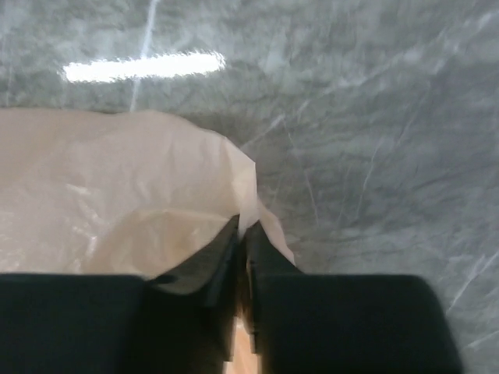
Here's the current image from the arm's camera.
Is the bag near 118,179 rightward of where the gripper currently is? -> No.
From the tips of the fingers, how far forward along the approach axis is the bag near 118,179 (m)? -> 0.041 m.
